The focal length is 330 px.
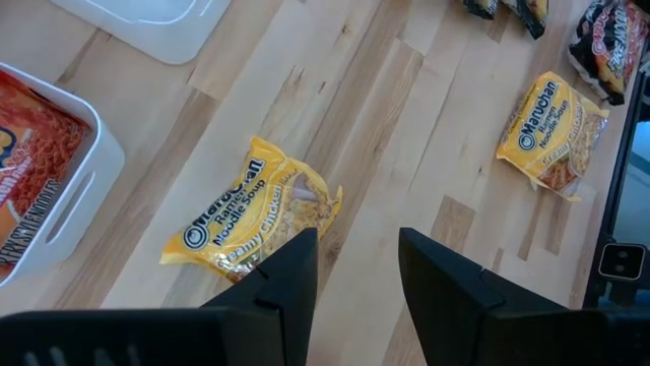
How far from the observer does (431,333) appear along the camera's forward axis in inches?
3.23

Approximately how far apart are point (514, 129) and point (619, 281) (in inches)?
8.71

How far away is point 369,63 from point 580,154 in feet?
0.92

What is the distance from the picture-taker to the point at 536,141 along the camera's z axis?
0.39m

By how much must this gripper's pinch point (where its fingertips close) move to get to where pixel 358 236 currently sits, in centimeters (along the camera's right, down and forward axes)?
(2.2, 3.3, 23.8)

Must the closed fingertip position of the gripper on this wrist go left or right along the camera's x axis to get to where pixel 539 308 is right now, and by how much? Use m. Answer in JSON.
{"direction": "right", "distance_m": 0.028}

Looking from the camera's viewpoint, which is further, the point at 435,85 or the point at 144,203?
the point at 435,85

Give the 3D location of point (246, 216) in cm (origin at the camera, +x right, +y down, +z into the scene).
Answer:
(-7.2, 2.6, 29.0)

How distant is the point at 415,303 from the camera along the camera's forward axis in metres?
0.09

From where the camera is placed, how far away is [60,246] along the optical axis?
243mm

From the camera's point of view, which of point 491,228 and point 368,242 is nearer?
point 368,242

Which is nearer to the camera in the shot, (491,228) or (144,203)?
(144,203)

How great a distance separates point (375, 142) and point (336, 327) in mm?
200

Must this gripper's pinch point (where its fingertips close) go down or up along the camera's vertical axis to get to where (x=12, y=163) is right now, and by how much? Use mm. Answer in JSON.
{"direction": "up", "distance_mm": 35}

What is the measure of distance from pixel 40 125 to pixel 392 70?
33.7 cm

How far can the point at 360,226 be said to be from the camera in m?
0.35

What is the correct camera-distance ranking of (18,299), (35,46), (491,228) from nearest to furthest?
(18,299) → (35,46) → (491,228)

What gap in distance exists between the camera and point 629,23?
1.479 feet

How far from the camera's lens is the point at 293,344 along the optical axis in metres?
0.07

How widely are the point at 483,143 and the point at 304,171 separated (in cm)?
24.0

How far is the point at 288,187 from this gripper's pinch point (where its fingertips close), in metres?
0.20

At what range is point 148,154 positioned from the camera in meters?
0.31

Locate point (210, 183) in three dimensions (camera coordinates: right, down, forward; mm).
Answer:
(-113, -3, 317)

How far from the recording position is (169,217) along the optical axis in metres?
0.30

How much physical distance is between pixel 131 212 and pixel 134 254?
0.123 ft

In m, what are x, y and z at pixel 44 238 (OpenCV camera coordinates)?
(-0.183, 0.033, 0.210)

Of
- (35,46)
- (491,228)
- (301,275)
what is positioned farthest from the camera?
(491,228)
